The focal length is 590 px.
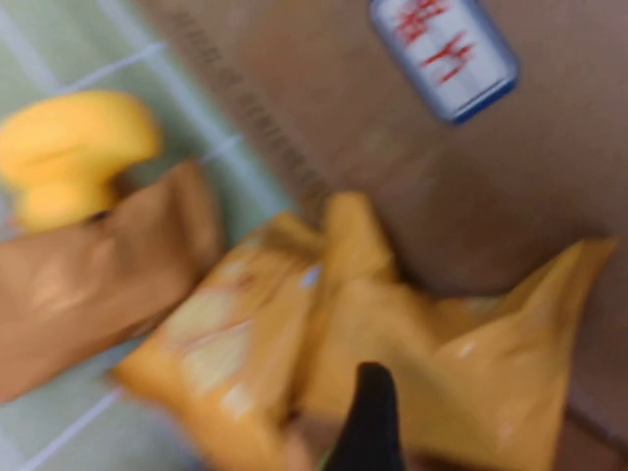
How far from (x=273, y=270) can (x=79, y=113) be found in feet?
0.254

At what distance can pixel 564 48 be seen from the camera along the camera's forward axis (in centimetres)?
13.1

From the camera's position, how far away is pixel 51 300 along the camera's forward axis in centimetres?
17.1

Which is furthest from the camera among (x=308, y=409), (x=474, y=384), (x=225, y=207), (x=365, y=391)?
(x=225, y=207)

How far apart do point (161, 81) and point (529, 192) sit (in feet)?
0.494

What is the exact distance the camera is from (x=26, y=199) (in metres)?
0.183

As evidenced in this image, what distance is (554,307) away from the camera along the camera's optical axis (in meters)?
0.156

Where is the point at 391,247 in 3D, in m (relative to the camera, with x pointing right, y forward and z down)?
(0.029, 0.215, -0.001)

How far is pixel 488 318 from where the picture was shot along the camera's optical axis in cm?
16.1

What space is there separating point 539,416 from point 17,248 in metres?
0.152

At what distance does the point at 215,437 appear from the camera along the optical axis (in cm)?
18.0

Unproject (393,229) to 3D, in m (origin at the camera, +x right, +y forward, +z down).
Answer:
(0.029, 0.207, -0.007)

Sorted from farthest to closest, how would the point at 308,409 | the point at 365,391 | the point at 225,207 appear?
the point at 225,207 → the point at 308,409 → the point at 365,391

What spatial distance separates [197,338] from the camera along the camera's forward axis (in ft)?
0.585

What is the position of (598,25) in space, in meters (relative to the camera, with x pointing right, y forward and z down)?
(0.059, 0.123, -0.046)

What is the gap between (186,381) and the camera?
17.6 cm

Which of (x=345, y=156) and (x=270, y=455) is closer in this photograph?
(x=270, y=455)

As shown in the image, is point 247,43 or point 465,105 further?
point 247,43

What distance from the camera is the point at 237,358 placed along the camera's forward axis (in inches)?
6.87

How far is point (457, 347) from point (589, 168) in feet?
0.179

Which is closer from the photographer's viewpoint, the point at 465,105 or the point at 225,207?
the point at 465,105

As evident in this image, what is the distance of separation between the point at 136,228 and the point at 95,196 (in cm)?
1.9

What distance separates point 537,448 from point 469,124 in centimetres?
9.2
